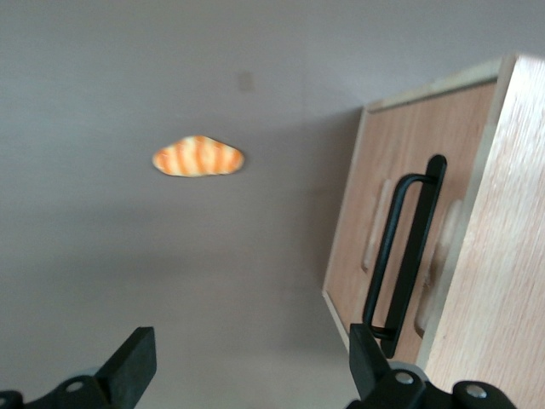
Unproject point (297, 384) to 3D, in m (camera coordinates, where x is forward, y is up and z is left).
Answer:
(0.639, -0.341, -0.044)

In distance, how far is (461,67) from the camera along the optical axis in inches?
20.88

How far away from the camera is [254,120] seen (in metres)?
0.528

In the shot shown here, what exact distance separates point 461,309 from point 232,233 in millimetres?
379

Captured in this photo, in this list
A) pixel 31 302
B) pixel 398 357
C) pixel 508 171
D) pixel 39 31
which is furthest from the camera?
pixel 31 302

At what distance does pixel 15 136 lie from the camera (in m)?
0.511

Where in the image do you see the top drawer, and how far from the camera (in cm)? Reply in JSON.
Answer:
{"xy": [400, 247], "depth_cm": 35.0}

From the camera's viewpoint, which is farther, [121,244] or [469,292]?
[121,244]

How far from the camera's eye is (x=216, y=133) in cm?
52.8

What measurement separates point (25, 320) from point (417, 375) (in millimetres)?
691

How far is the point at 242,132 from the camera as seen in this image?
530 mm

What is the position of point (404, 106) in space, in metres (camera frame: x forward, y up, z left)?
(0.397, 0.124, -0.157)

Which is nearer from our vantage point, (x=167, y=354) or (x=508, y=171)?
(x=508, y=171)

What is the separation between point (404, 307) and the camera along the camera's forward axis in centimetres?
31.4

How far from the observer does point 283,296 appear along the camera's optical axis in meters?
0.597

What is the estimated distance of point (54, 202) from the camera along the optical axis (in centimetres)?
53.5

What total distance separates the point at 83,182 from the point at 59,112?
0.370ft

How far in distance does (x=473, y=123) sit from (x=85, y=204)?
54.8cm
